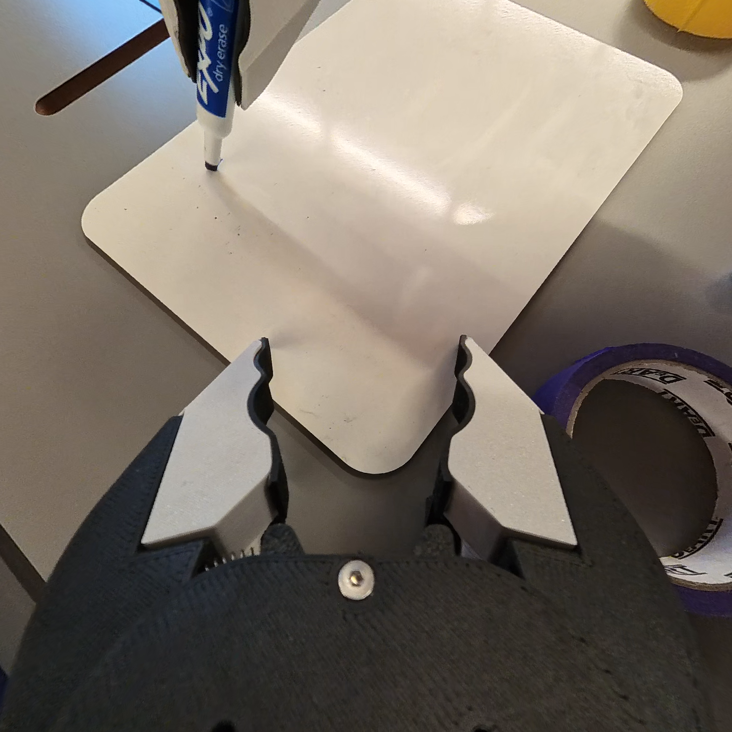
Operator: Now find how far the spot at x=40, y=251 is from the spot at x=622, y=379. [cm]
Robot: 31.5cm.
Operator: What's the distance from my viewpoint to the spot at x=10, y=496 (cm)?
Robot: 13.7cm.
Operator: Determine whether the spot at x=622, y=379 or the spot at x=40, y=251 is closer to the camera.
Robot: The spot at x=622, y=379.
